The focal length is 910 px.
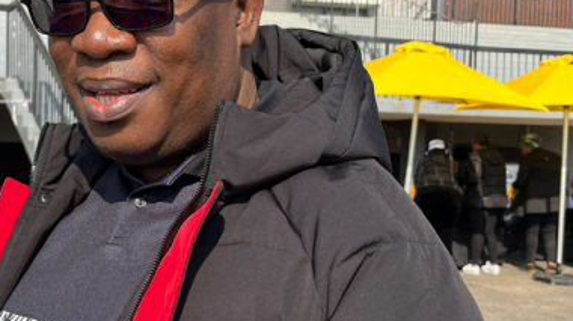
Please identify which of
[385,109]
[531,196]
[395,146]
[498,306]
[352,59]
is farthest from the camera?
[395,146]

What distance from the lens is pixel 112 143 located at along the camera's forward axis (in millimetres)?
1443

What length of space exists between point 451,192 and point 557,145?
9970 mm

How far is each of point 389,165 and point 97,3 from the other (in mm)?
531

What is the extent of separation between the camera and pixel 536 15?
76.4 ft

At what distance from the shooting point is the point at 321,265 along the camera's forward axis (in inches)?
47.5

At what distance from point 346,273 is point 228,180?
0.24 metres

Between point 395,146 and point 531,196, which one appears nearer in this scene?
point 531,196

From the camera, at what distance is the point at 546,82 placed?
1191 centimetres

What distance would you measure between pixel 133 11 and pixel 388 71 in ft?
32.0

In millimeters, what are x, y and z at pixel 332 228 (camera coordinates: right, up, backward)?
(61, -91, -1226)

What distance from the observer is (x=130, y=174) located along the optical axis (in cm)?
159

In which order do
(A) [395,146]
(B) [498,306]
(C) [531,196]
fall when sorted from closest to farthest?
1. (B) [498,306]
2. (C) [531,196]
3. (A) [395,146]

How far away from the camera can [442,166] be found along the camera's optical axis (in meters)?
11.5

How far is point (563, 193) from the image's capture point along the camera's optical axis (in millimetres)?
12167

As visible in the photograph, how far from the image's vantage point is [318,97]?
1.46 m

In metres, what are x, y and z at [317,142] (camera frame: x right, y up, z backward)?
(0.04, 0.03, -1.33)

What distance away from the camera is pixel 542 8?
23.3 metres

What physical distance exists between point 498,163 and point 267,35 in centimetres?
1073

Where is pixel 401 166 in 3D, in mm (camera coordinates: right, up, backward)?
(2351, -133, -19101)

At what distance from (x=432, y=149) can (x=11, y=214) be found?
33.3 feet

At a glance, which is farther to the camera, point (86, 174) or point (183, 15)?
point (86, 174)

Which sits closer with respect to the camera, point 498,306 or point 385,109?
point 498,306
